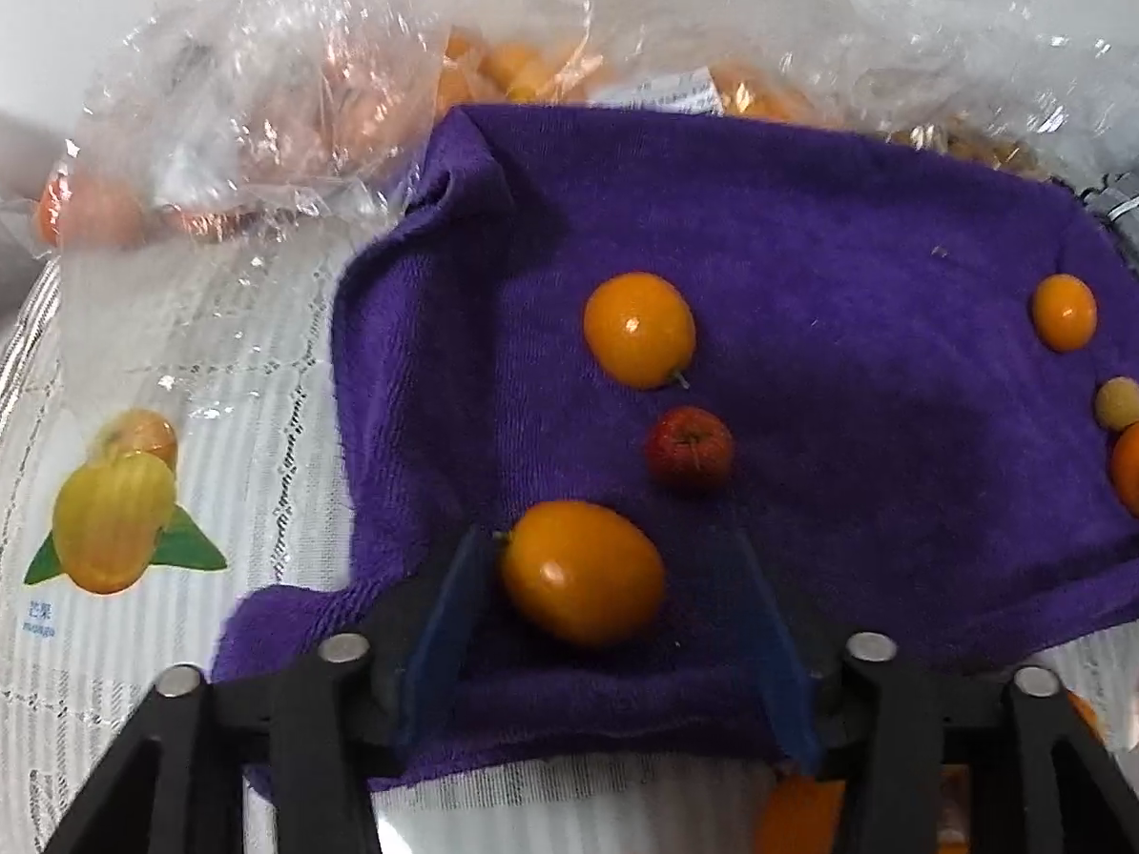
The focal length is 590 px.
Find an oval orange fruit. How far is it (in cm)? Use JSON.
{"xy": [582, 571], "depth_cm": 10.6}
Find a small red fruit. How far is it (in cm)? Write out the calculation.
Location: (691, 447)
Edges: (647, 440), (734, 457)
Apparent size = sqrt((734 - 647)**2 + (457 - 440)**2) = 89 px
Actual size ~ 2.3 cm
Depth = focal length * actual size / apparent size = 590 * 2.3 / 89 = 15.2 cm
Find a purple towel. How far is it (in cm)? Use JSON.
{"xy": [856, 256], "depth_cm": 22.5}
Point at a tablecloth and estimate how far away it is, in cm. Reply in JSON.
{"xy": [169, 391], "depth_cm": 16.1}
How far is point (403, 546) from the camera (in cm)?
10.7
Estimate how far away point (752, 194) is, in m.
0.232
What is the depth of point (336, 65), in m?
0.188
